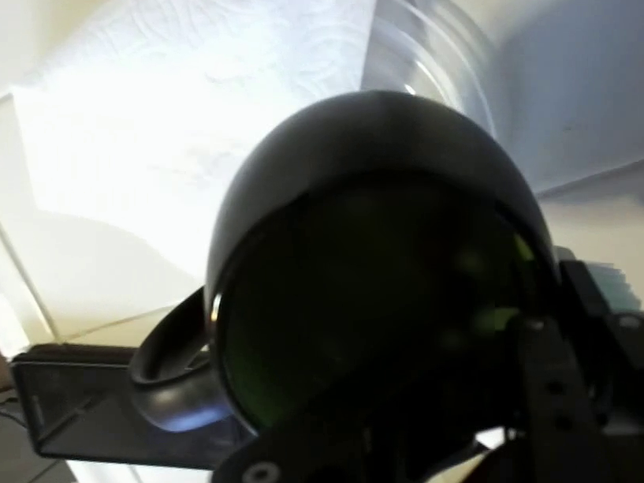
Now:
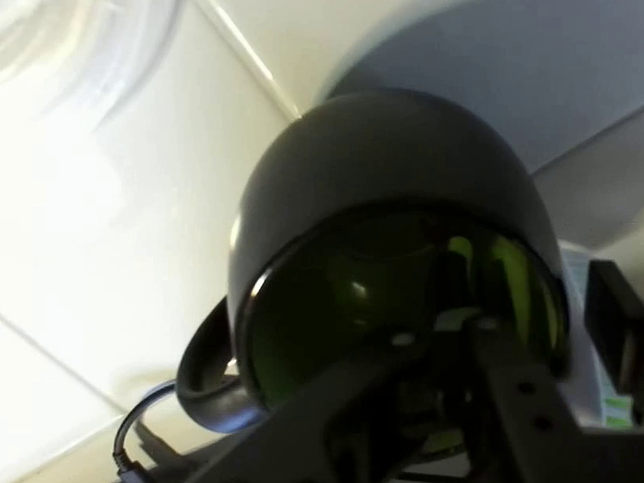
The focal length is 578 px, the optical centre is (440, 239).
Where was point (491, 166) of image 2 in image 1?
moved
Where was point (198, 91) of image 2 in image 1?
hidden
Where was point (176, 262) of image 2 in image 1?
hidden
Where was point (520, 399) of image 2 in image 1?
on the gripper
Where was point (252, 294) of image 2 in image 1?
moved
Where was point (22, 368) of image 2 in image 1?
hidden
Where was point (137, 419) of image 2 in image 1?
out of view
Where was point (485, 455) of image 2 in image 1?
on the gripper
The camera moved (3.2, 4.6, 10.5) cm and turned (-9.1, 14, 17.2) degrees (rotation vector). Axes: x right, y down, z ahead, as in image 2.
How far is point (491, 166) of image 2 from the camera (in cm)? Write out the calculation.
Match in image 1: it moved, so can't triangulate
Estimated depth ≈ 15.9 cm
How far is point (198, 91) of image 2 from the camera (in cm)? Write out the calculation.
Match in image 1: hidden, so can't triangulate
Estimated depth ≈ 21.7 cm
